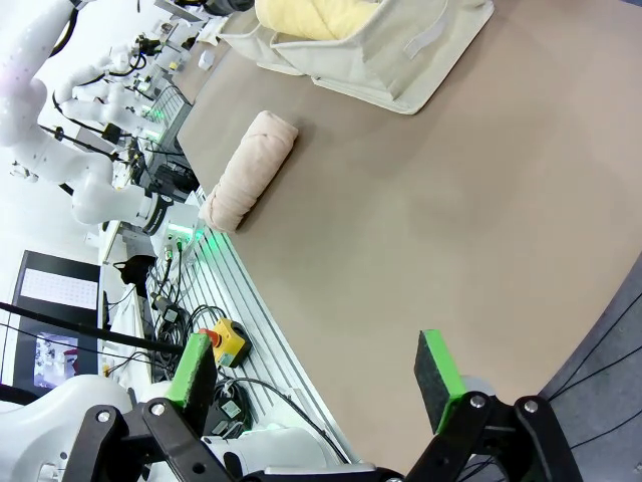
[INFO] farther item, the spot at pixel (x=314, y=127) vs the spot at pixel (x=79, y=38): the spot at pixel (x=79, y=38)
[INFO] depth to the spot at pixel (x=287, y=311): 48 cm
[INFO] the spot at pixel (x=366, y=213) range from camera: 43 cm
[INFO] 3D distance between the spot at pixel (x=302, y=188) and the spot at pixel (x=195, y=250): 61 cm
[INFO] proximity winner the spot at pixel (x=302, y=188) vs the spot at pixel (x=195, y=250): the spot at pixel (x=302, y=188)
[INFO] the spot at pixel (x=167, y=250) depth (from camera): 104 cm
